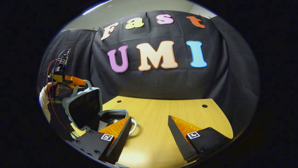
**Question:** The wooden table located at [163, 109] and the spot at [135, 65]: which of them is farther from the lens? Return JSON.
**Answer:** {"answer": "spot at [135, 65]"}

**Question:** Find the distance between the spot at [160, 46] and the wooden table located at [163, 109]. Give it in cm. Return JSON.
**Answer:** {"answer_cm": 66.7}

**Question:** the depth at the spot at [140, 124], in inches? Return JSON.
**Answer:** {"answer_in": 17.4}

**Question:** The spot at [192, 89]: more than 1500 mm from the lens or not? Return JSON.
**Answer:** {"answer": false}

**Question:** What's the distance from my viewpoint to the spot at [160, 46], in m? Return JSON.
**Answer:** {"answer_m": 0.630}

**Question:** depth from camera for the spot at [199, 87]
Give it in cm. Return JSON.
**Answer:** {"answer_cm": 62.4}

